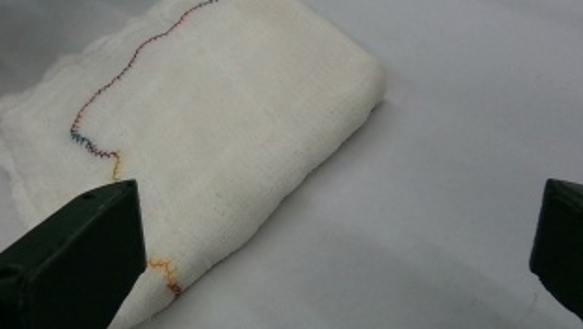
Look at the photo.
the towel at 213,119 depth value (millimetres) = 155
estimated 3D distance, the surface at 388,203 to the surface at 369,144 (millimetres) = 27
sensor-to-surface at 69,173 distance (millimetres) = 157
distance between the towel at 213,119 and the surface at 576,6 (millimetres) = 168
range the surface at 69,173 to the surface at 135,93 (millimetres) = 41
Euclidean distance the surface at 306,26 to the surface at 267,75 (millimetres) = 28
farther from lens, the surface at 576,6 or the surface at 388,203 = surface at 576,6
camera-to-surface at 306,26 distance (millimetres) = 170
